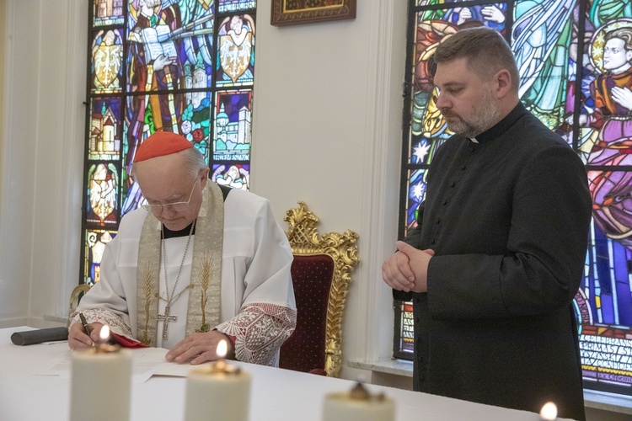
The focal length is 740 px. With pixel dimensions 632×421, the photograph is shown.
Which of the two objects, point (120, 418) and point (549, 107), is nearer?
point (120, 418)

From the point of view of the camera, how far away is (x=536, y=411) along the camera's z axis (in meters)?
2.36

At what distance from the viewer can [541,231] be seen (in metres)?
2.27

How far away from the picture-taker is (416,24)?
195 inches

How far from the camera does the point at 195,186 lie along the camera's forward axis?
125 inches

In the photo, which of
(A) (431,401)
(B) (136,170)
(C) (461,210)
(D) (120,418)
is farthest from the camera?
(B) (136,170)

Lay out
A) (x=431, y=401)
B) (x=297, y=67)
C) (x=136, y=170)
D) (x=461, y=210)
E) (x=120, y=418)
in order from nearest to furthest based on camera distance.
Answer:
(x=120, y=418)
(x=431, y=401)
(x=461, y=210)
(x=136, y=170)
(x=297, y=67)

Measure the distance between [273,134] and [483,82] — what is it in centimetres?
288

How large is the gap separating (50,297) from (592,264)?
4482 millimetres

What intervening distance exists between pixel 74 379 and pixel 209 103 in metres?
4.87

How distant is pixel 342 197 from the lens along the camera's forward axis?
492 cm

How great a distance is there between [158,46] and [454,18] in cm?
261

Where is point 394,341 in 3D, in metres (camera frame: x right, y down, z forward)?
(0.53, 0.88, 4.95)

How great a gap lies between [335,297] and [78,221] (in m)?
2.78

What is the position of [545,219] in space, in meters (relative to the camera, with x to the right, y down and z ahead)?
(0.71, 0.03, 2.27)

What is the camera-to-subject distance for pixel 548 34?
14.7 ft

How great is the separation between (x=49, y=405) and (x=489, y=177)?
1565 mm

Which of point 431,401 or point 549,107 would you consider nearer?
point 431,401

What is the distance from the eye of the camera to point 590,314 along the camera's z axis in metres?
4.21

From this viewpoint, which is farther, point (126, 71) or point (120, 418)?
point (126, 71)

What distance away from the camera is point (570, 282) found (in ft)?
7.39

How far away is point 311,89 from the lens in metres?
5.08

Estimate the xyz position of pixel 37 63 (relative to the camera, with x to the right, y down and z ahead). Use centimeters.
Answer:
(-246, -130, 650)
